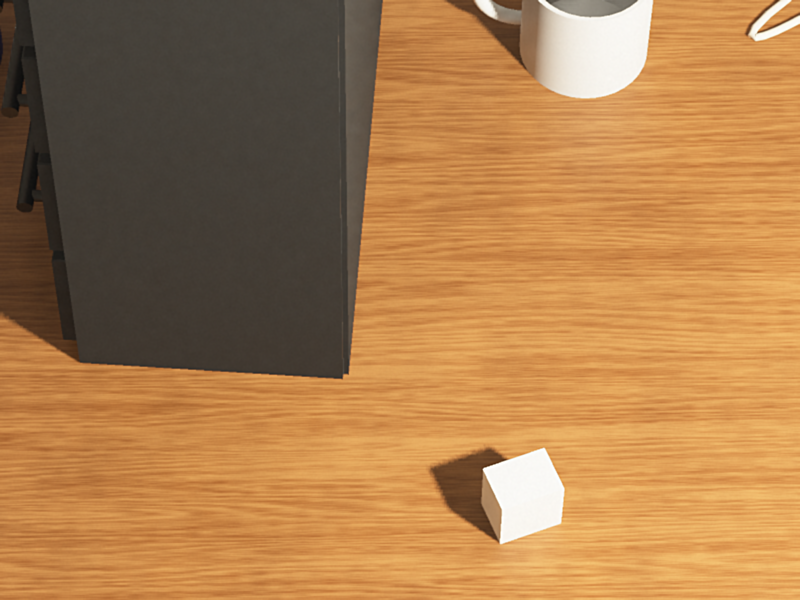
**What's the distance from my viewpoint to the block at (522,495)?
A: 6 ft B: 10 ft C: 16 ft**
A

**What is the depth value of the spot at pixel (98,454)?
A: 7 ft B: 3 ft**
A

**Please report the distance between the lens and the spot at pixel (2,297).
A: 7 ft B: 4 ft C: 3 ft**
A

**Camera distance of the spot at pixel (575,69)?
A: 16 ft B: 7 ft**
B

**How far from the camera would you say the spot at pixel (556,79) is?
A: 55 ft B: 7 ft C: 28 ft D: 14 ft**
B

**What's the depth to the spot at pixel (213,255)?
A: 6 ft B: 13 ft**
A

**How far off is the spot at pixel (219,435) from whoever took this picture?
A: 48 ft B: 13 ft C: 7 ft D: 25 ft**
C

**Using depth, how far is the block at (522,495) from the spot at pixel (98,454) (feet)? A rough figure will do.**
1 ft.

